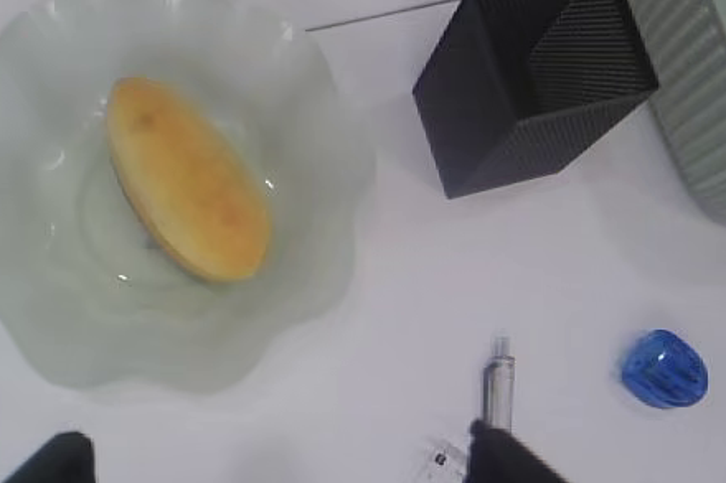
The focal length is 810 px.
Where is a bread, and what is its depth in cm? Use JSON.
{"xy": [187, 182], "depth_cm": 39.1}
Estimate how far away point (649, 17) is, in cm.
46.2
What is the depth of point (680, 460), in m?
0.446
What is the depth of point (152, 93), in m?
0.404
